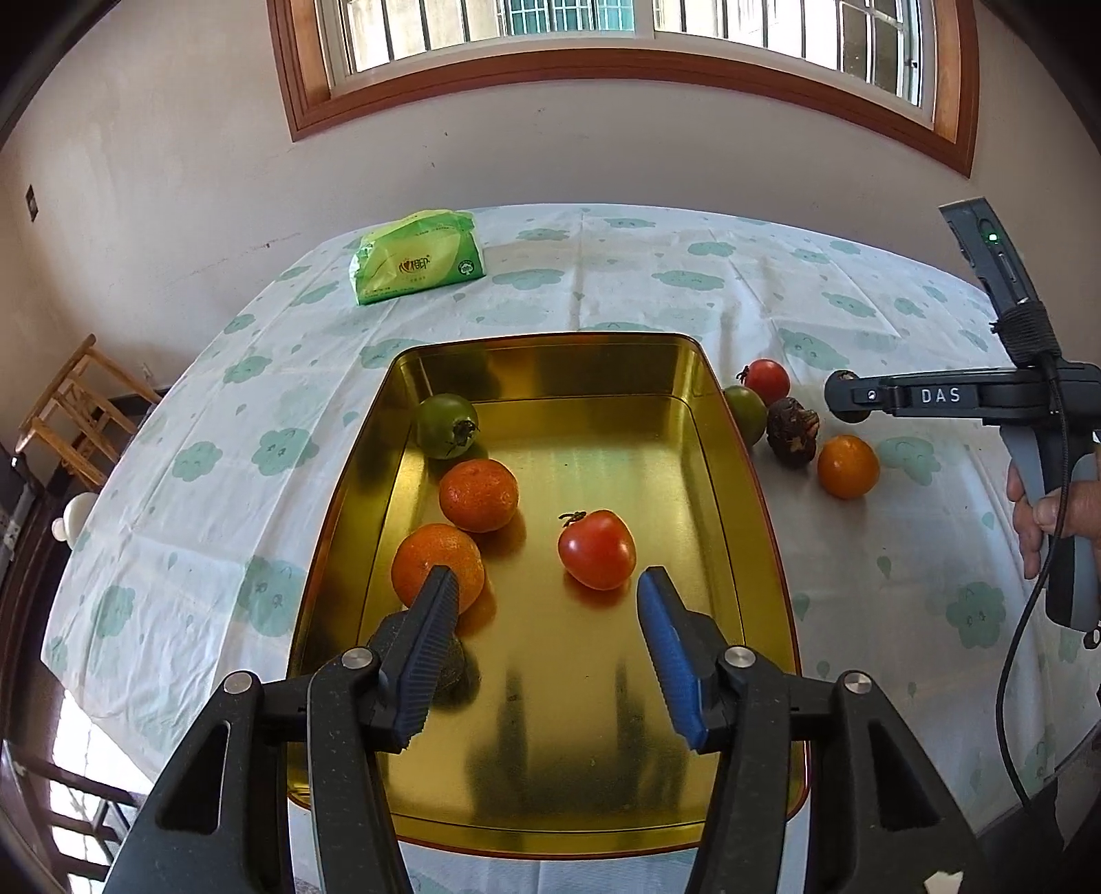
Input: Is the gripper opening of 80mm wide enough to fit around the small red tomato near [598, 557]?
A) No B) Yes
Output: B)
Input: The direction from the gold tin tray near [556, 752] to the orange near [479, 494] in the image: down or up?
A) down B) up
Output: B)
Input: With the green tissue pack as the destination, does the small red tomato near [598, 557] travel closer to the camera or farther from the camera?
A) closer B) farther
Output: B)
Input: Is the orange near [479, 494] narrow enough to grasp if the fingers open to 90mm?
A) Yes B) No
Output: A)
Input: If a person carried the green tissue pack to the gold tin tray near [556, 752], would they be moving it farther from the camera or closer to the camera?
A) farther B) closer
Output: B)
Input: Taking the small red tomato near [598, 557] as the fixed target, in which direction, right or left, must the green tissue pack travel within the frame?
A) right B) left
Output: A)
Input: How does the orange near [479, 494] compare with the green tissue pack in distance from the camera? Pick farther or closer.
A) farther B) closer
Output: B)
